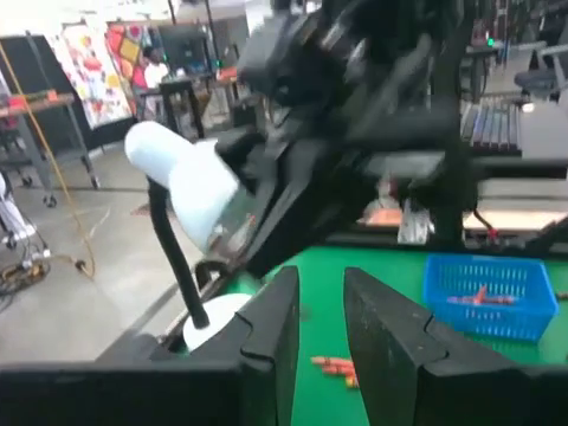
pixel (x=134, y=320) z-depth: 203.6 cm
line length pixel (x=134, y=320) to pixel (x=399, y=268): 176.8 cm
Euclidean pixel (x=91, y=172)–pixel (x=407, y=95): 458.0 cm
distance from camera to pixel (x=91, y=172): 424.9 cm
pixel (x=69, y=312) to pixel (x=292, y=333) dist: 249.8 cm
